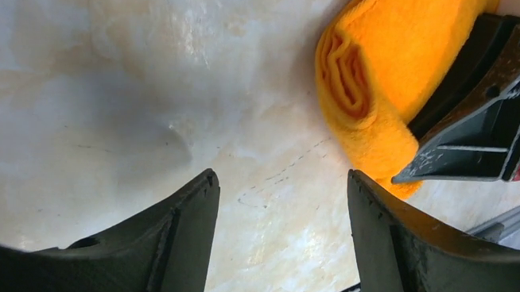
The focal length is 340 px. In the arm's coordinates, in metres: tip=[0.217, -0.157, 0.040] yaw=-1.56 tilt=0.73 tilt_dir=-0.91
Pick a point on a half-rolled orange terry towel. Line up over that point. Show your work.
Half-rolled orange terry towel: at (392, 40)
Where the gripper would land: (244, 148)
Error right in the image ~ 0.090 m
Error up in the image ~ 0.047 m
Image right, in the arm's axes = (cos(yaw), sin(yaw)) = (cos(-1.56), sin(-1.56)) = (0.011, -1.000)
Image up, in the arm's axes = (-sin(yaw), cos(yaw)) = (1.000, 0.011)
Move = error right * image right + error up * image up = 0.090 * (0.011, -1.000) + 0.047 * (1.000, 0.011) = (0.048, -0.089) m
Target = tip + move = (0.217, -0.157) + (0.048, -0.089) = (0.265, -0.246) m
Distance to move = sqrt(0.048**2 + (-0.089)**2) = 0.101 m
Lined up before moving (within 0.02 m)? 0.101 >= 0.02, so no
